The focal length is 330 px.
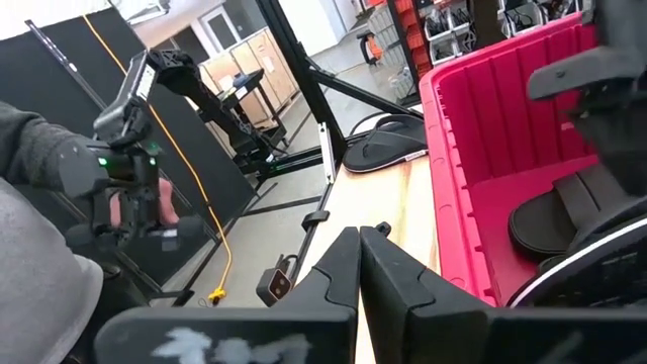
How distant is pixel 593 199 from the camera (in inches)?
13.94

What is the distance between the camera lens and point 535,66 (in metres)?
0.42

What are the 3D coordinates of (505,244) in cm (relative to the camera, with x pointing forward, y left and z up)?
(42.1, -23.3, -7.6)

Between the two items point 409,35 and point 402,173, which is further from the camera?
point 409,35

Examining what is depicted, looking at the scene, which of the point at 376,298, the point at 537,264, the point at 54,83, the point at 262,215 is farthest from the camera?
the point at 262,215

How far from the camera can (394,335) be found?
6.8cm

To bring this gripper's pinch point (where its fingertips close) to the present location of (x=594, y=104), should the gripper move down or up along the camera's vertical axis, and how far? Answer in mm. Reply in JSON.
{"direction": "up", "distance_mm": 75}

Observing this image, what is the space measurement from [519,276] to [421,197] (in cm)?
22.9

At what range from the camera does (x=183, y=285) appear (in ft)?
8.16

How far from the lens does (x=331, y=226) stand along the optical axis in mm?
641

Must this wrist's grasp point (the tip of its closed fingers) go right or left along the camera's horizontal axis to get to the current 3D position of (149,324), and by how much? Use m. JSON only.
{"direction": "left", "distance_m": 0.029}

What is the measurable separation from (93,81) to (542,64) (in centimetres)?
259.9

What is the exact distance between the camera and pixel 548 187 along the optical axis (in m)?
0.46

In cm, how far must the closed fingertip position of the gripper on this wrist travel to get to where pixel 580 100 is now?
23.2

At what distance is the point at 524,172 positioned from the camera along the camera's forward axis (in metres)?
0.50

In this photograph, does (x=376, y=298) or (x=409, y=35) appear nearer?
(x=376, y=298)

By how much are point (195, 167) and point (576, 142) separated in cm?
270.7

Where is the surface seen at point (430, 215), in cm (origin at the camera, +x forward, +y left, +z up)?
(53.5, -17.2, -5.0)

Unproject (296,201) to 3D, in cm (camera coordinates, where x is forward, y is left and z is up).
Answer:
(278.0, 24.1, -14.0)

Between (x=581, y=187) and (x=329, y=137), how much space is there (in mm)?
544

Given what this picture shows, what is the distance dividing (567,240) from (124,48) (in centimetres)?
283.0

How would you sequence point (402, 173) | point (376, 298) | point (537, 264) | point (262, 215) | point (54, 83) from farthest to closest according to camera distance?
point (262, 215) > point (54, 83) > point (402, 173) > point (537, 264) > point (376, 298)

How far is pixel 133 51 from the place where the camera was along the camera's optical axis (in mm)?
2398

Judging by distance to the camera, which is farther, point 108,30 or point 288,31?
point 108,30

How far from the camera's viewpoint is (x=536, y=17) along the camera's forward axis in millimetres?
1973

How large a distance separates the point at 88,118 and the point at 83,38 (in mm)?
541

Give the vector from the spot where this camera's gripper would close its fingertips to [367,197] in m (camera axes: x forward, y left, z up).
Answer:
(0.554, -0.075, -0.007)
